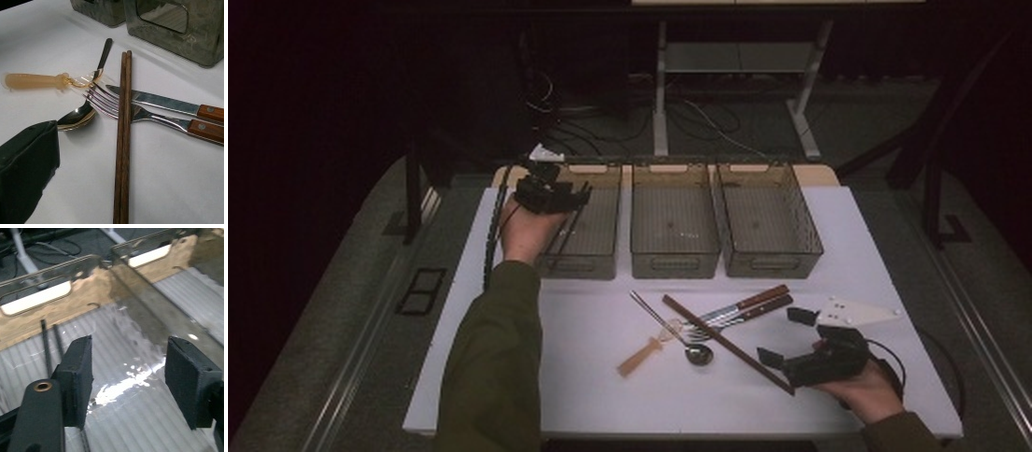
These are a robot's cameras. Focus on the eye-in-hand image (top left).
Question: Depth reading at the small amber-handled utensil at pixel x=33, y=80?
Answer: approx. 251 millimeters

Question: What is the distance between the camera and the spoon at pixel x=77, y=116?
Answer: approx. 193 millimeters

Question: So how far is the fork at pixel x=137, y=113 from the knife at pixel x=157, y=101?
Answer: approx. 24 millimeters

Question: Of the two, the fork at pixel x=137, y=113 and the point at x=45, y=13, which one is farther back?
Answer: the point at x=45, y=13

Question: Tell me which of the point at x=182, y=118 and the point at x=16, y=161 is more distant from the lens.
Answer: the point at x=182, y=118

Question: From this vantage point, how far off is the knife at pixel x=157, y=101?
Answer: approx. 196 millimeters

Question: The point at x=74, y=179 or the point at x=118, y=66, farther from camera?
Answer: the point at x=118, y=66

